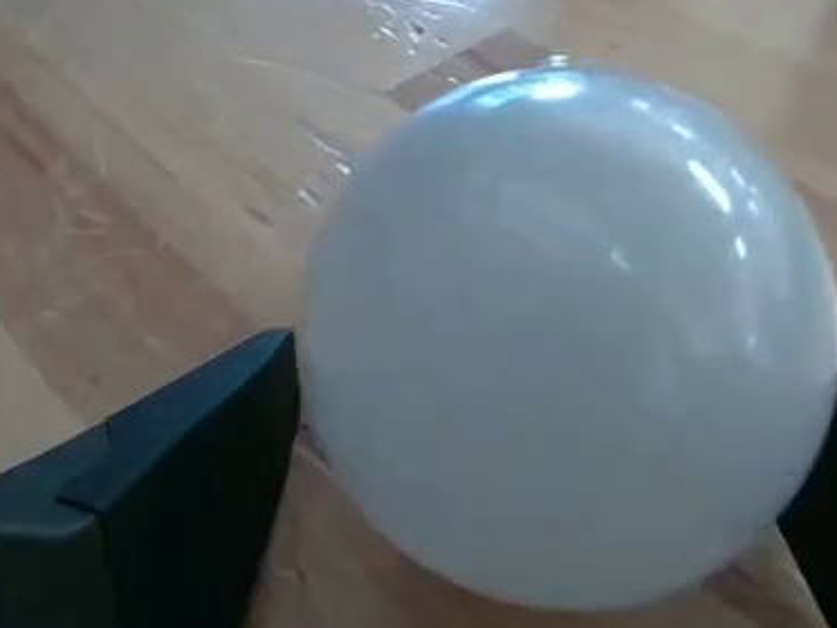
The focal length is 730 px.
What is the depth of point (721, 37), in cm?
19.1
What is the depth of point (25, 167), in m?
0.14
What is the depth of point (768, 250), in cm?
7.4
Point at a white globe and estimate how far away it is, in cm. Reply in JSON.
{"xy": [566, 342], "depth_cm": 7.1}
